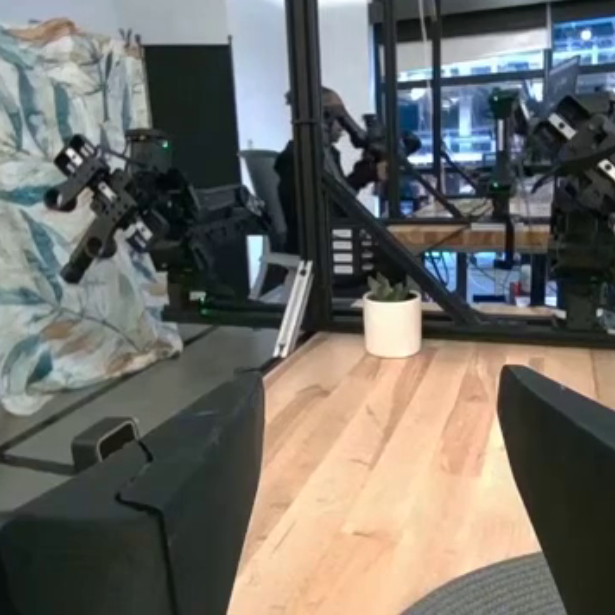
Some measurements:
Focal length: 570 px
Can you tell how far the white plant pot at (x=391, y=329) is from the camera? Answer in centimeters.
72.0 centimeters
